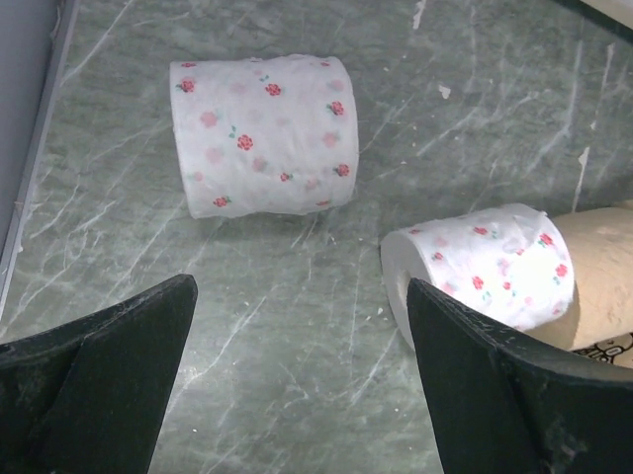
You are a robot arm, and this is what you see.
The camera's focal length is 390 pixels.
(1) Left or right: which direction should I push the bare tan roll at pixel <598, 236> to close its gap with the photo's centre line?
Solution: left
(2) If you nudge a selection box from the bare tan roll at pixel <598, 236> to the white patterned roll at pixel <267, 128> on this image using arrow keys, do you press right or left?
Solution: left
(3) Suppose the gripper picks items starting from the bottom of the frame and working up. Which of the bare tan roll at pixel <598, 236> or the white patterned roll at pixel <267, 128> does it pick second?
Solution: the white patterned roll
